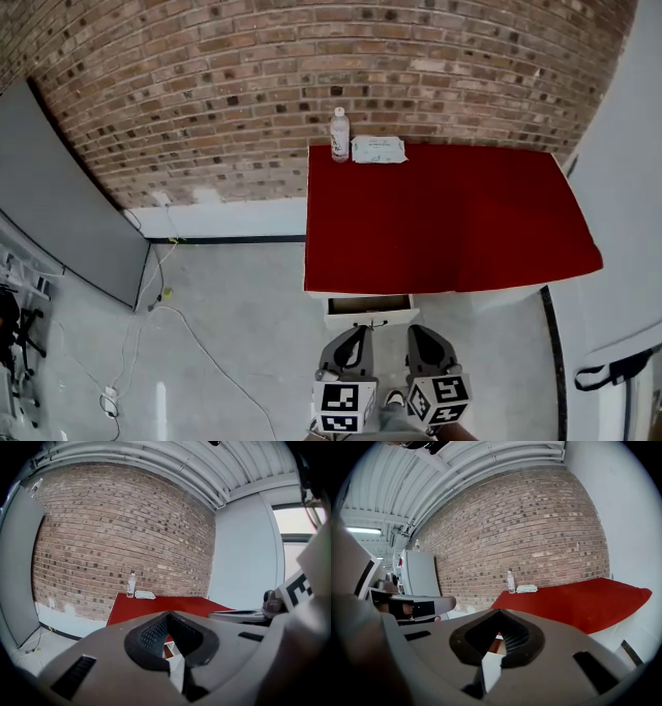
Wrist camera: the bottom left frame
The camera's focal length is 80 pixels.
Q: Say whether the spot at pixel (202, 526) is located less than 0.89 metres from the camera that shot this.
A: nope
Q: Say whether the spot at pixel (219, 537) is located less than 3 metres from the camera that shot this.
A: yep
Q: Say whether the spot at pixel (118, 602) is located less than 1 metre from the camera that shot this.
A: yep
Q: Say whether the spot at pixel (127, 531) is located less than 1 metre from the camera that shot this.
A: yep
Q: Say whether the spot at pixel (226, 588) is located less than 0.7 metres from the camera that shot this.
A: nope
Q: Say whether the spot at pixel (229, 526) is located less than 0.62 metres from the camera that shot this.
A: nope
